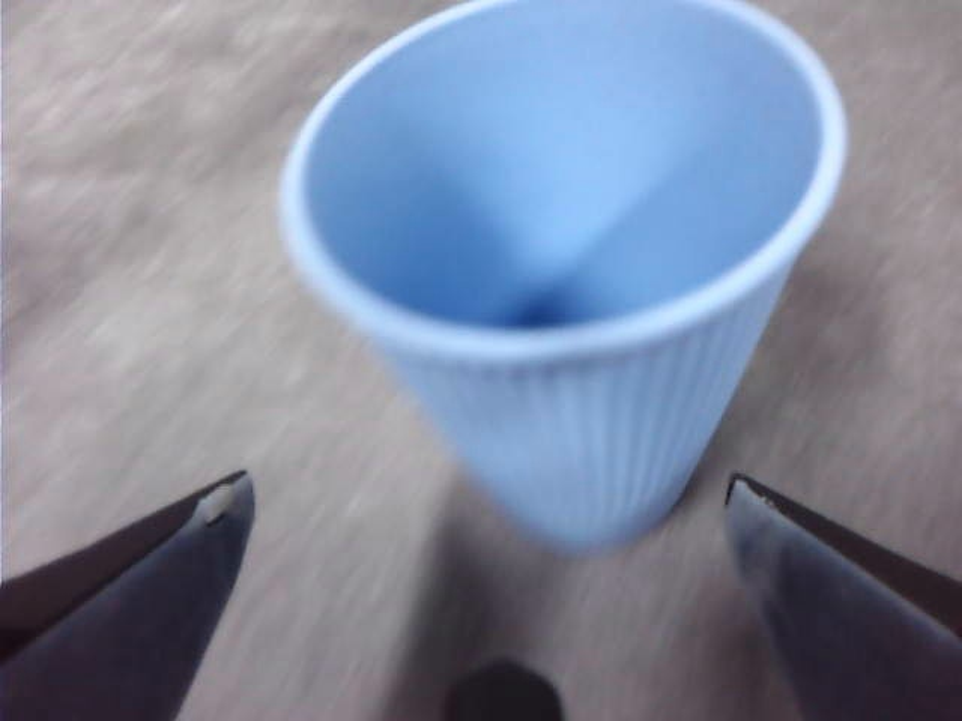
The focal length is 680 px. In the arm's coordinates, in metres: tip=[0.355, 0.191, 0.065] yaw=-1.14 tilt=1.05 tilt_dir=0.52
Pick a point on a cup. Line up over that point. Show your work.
Cup: pixel (571, 301)
Spot straight below the gripper: (492, 489)
Gap right in the picture ≈ 0.018 m
Gap up in the picture ≈ 0.057 m
Picture right, in the arm's axes = (cos(yaw), sin(yaw)) = (cos(-1.14), sin(-1.14)) = (0.418, -0.909)
Picture up, in the arm's axes = (-sin(yaw), cos(yaw)) = (0.909, 0.418)
Move = gap right * picture right + gap up * picture up = 0.018 * (0.418, -0.909) + 0.057 * (0.909, 0.418) = (0.059, 0.007) m
Goal = tip + move = (0.355, 0.191) + (0.059, 0.007) = (0.414, 0.198) m
Length of the move = sqrt(0.059^2 + 0.007^2) = 0.059 m
Lined up before moving (within 0.02 m)? 0.059 >= 0.02, so no
